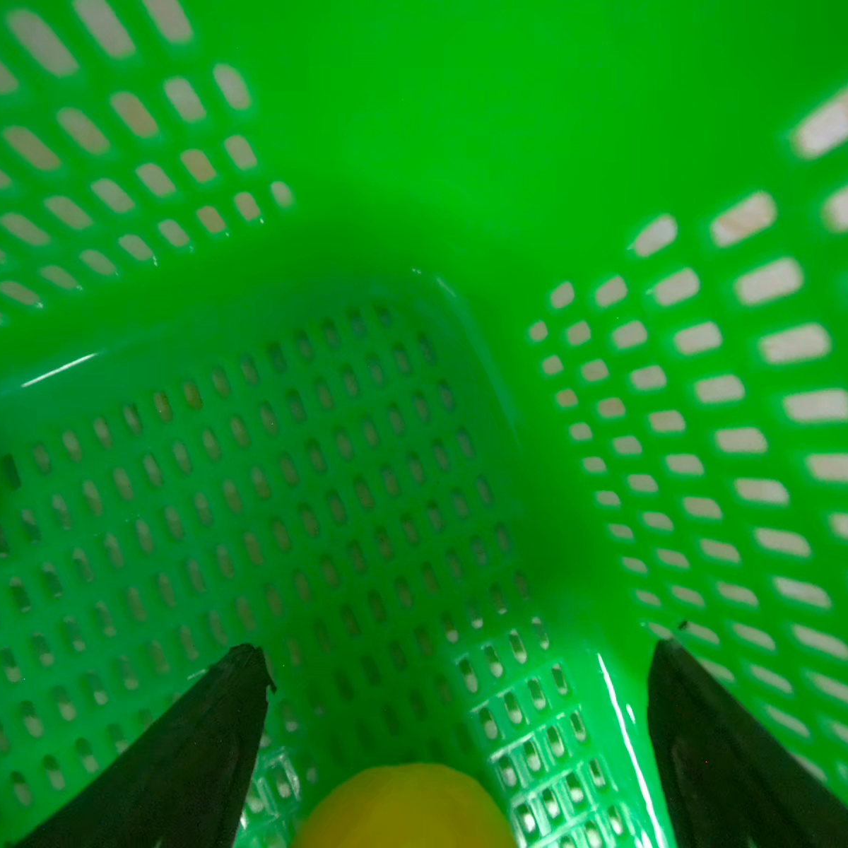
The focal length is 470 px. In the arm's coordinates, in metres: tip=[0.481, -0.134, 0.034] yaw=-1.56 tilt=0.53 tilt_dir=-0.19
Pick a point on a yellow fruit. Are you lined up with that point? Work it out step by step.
Yellow fruit: pixel (398, 805)
Going straight down, the gripper lands at: (437, 636)
Error right in the image ≈ -0.009 m
Error up in the image ≈ -0.023 m
Image right, in the arm's axes = (cos(yaw), sin(yaw)) = (cos(-1.56), sin(-1.56)) = (0.011, -1.000)
Image up, in the arm's axes = (-sin(yaw), cos(yaw)) = (1.000, 0.011)
Move = error right · image right + error up · image up = -0.009 · (0.011, -1.000) + (-0.023) · (1.000, 0.011) = (-0.023, 0.009) m
Target = tip + move = (0.481, -0.134) + (-0.023, 0.009) = (0.458, -0.125) m
Distance to move = √((-0.023)² + 0.009²) = 0.025 m
Lined up (within 0.02 m)? 0.025 ≥ 0.02, so no
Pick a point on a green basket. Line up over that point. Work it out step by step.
Green basket: pixel (177, 257)
Going straight down, the gripper lands at: (437, 636)
Error right in the image ≈ -0.054 m
Error up in the image ≈ 0.079 m
Image right, in the arm's axes = (cos(yaw), sin(yaw)) = (cos(-1.56), sin(-1.56)) = (0.011, -1.000)
Image up, in the arm's axes = (-sin(yaw), cos(yaw)) = (1.000, 0.011)
Move = error right · image right + error up · image up = -0.054 · (0.011, -1.000) + 0.079 · (1.000, 0.011) = (0.078, 0.055) m
Target = tip + move = (0.481, -0.134) + (0.078, 0.055) = (0.559, -0.079) m
Distance to move = √(0.078² + 0.055²) = 0.095 m
Lined up to begin with (within 0.02 m)? 0.095 ≥ 0.02, so no
